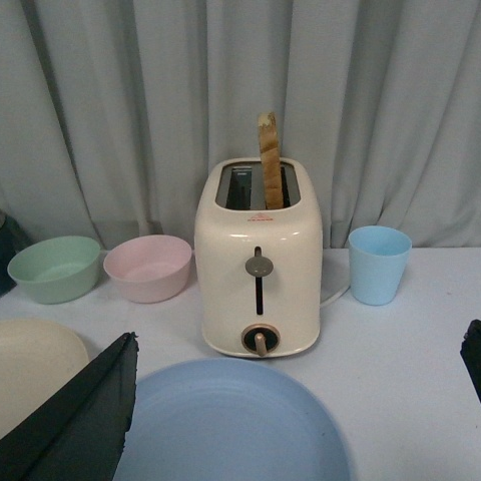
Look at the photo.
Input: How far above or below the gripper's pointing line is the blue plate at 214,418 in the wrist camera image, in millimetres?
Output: Down 250 mm
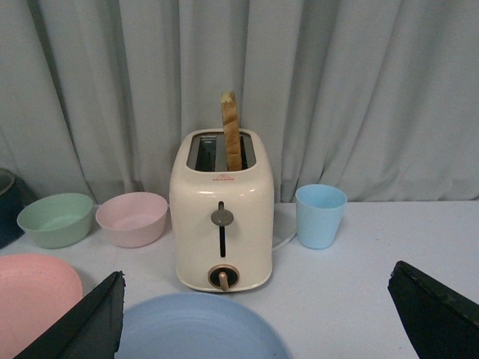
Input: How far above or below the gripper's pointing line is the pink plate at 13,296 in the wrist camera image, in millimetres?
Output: Down 255 mm
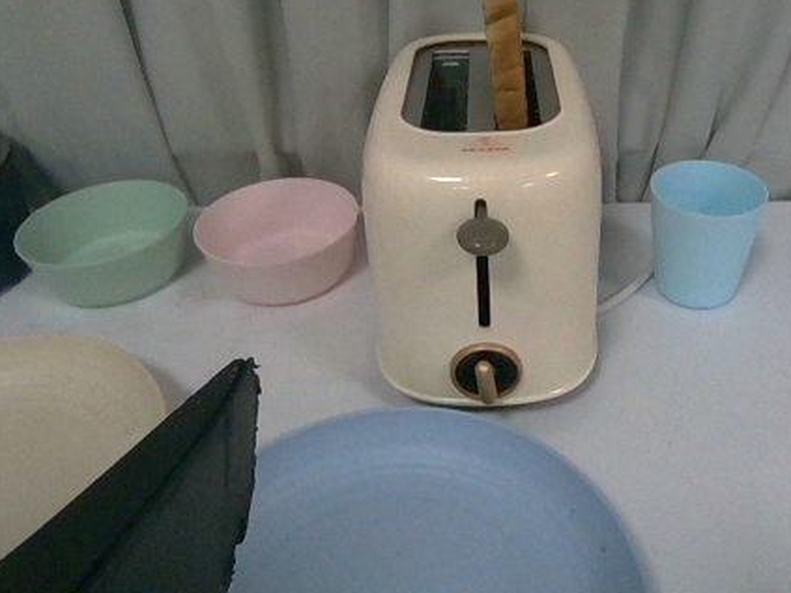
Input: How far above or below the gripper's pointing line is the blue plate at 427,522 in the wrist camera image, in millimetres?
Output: Down 251 mm
